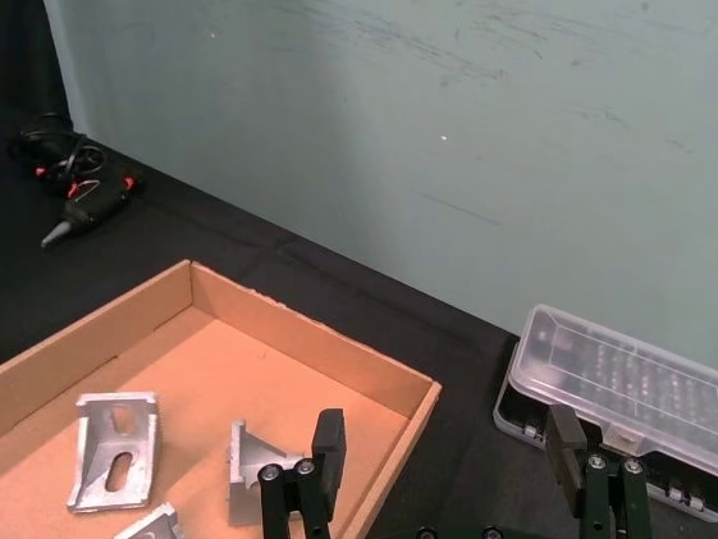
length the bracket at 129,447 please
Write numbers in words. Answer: fifty-seven millimetres
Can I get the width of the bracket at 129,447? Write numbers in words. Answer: thirty-nine millimetres
